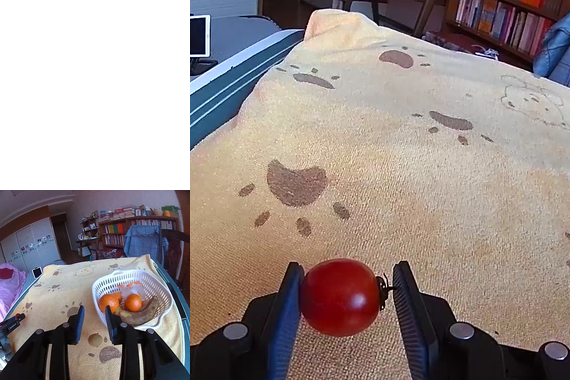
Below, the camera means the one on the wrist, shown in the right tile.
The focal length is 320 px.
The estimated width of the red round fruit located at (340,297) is three centimetres.
